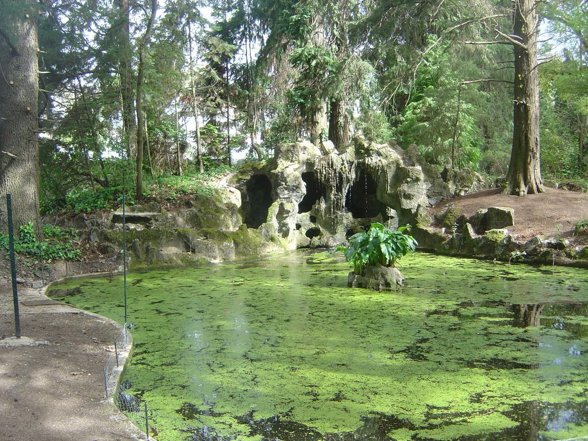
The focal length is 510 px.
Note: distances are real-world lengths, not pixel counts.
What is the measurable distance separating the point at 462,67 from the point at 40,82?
13.1m

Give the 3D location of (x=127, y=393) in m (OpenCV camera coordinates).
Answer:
(-1.30, 1.35, 3.95)

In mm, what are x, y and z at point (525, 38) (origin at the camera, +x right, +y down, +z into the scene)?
(5684, -4473, 12391)

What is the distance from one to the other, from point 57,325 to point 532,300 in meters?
5.87

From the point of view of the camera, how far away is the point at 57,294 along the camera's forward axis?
794 cm

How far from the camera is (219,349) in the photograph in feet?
16.3

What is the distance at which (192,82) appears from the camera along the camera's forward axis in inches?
679

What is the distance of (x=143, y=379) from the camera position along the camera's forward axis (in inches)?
168

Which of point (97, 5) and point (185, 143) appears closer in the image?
point (97, 5)

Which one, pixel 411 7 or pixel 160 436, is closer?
pixel 160 436

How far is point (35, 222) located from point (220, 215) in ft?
13.7

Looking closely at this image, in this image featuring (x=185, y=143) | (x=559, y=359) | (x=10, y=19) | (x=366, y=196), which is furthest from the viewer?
(x=185, y=143)

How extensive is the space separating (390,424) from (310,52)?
13.6 meters

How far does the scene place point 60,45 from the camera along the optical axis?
12070mm

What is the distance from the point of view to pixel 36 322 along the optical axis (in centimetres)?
548

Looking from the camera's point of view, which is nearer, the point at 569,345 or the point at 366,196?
the point at 569,345

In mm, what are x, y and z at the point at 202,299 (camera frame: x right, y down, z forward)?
(-1309, 1135, 7262)

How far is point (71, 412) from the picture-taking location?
325cm

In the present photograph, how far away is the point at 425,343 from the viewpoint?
5.08 meters

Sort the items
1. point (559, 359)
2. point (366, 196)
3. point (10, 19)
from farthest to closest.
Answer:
point (366, 196) > point (10, 19) > point (559, 359)

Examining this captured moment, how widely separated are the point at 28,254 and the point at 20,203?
1.03 meters

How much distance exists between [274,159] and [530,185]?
6.56 m

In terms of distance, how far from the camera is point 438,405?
361cm
